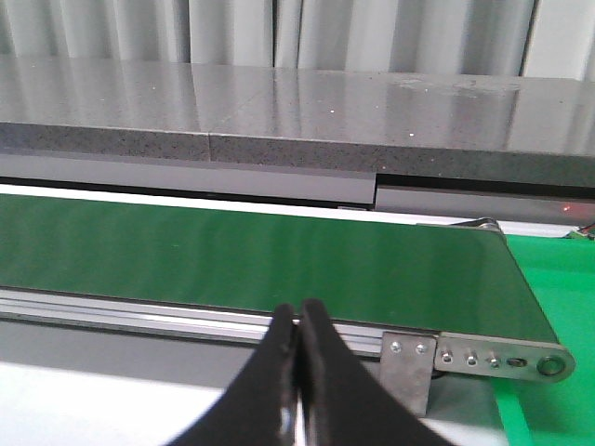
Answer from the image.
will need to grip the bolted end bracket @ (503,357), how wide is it 26 mm
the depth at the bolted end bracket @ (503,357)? 286 mm
